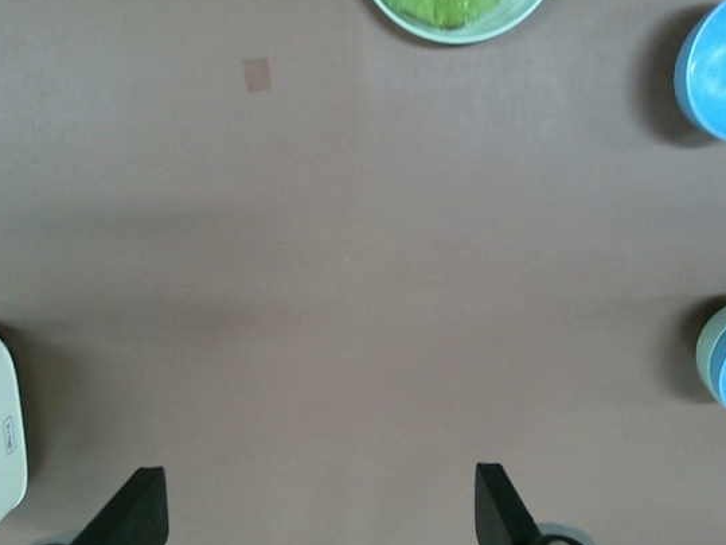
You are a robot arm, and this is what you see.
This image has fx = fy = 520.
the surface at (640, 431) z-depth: 24 in
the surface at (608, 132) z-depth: 21 in
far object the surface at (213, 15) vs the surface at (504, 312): the surface at (504, 312)
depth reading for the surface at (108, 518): 5 in
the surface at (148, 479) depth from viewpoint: 5 in
